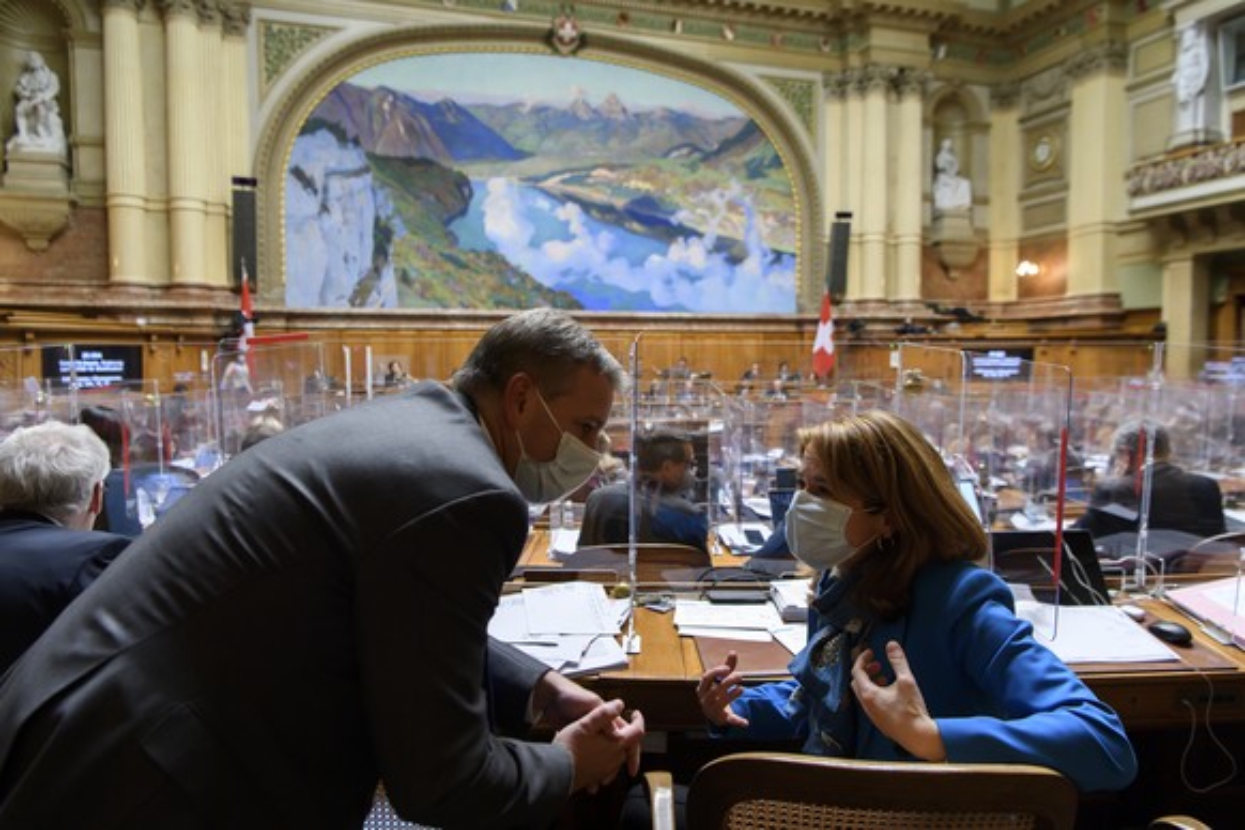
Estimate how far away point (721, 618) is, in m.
2.844
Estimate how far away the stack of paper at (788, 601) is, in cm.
295.5
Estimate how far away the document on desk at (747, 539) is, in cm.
441.4
